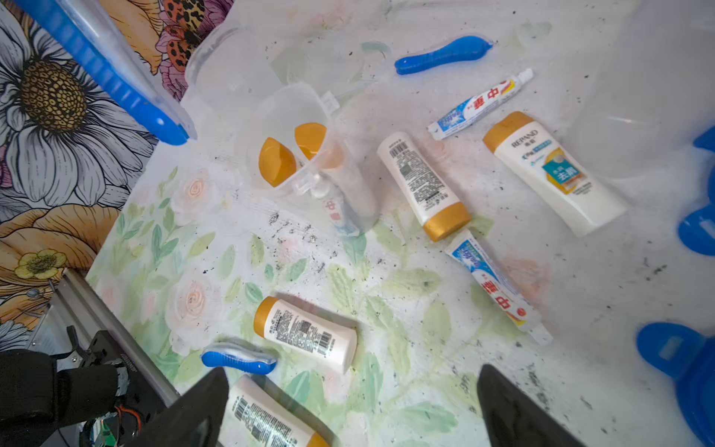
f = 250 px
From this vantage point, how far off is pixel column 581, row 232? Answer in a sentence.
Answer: The depth of pixel column 581, row 232 is 19.7 cm.
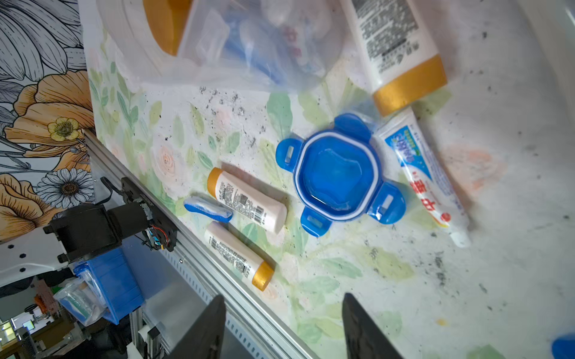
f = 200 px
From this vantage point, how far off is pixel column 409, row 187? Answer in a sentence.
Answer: The depth of pixel column 409, row 187 is 17.2 cm.
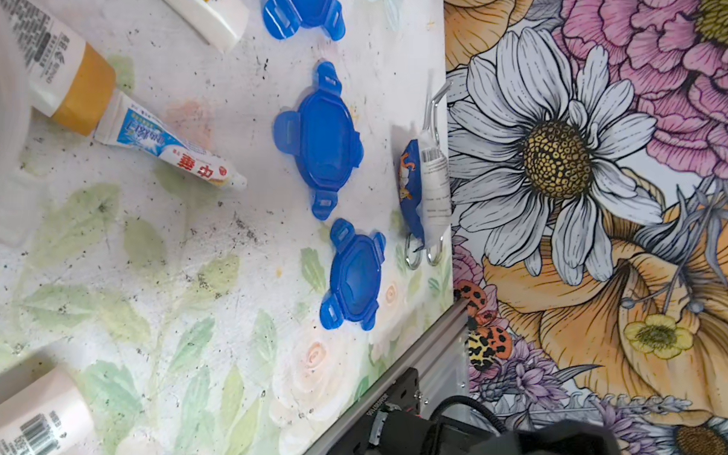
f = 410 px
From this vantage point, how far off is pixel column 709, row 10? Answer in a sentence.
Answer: The depth of pixel column 709, row 10 is 53.4 cm.
